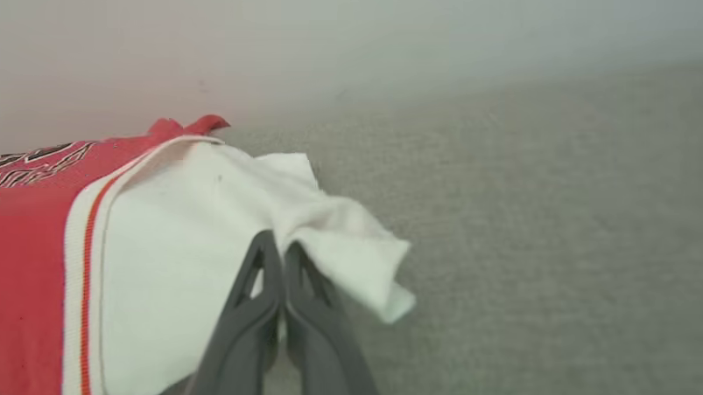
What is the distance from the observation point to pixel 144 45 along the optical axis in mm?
346

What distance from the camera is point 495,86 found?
409 millimetres

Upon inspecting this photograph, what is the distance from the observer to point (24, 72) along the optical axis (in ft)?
1.144

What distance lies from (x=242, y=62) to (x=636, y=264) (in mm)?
318

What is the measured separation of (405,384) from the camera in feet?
0.419

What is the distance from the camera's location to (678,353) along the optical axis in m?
0.132

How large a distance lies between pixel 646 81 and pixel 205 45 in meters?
0.303

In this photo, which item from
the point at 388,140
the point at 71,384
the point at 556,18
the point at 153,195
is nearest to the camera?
the point at 71,384

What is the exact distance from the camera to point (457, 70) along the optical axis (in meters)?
0.395

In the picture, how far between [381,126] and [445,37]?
0.596 feet

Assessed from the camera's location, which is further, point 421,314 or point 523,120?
point 523,120

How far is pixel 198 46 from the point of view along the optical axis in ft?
1.159

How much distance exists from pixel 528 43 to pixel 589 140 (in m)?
0.209

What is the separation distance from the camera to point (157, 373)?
113 millimetres

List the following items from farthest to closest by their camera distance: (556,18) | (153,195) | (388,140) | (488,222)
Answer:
(556,18)
(388,140)
(488,222)
(153,195)

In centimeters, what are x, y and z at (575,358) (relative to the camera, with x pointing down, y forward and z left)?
(4.7, 13.2, -6.5)

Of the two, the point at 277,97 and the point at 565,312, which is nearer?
the point at 565,312

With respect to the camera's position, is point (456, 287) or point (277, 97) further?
point (277, 97)

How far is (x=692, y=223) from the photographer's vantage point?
16.6 cm

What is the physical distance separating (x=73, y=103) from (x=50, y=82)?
0.027 meters

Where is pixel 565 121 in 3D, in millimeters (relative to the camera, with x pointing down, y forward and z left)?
(-36, 218, -99)

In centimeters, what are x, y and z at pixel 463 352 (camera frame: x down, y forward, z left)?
(4.7, 13.4, -3.4)

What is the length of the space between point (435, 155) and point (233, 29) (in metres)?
0.230
